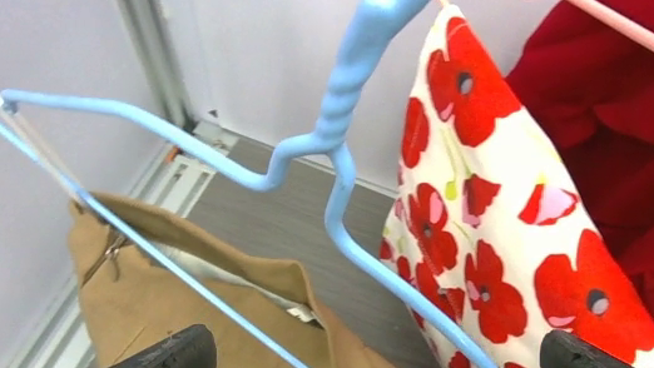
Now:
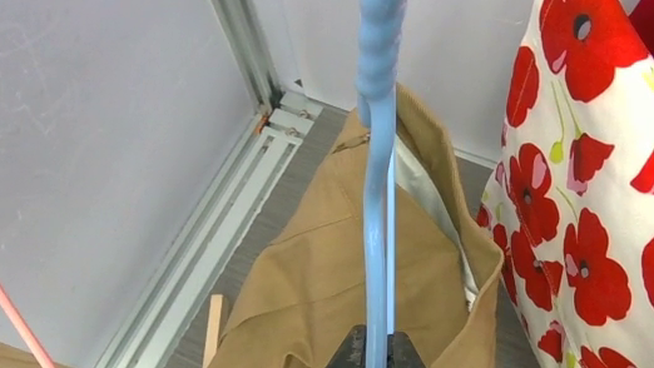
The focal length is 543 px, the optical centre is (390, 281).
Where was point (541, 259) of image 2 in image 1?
[445, 287]
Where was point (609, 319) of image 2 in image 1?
[510, 336]
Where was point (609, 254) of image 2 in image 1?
[505, 279]
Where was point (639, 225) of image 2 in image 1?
[528, 253]
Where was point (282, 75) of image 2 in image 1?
[196, 105]
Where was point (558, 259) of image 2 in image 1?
[460, 286]
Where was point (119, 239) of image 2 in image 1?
[17, 265]
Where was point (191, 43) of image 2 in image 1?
[103, 67]
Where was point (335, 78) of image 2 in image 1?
[250, 110]
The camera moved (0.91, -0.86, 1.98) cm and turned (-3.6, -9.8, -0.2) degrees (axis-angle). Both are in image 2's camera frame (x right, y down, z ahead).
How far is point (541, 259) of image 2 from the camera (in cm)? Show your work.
In image 1: (445, 287)
Lens distortion: small
Without the rotation = (445, 287) rotated by (3.6, 9.8, 0.2) degrees = (542, 253)
Disparity in y = 253 - 259 = -6 px, too small to triangulate
Depth: about 32.8 cm
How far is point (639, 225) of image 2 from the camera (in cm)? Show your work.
In image 1: (528, 253)
Lens distortion: small
Without the rotation = (528, 253) rotated by (3.6, 9.8, 0.2) degrees = (634, 216)
Disparity in y = 216 - 225 = -9 px, too small to triangulate
Depth: about 22.5 cm
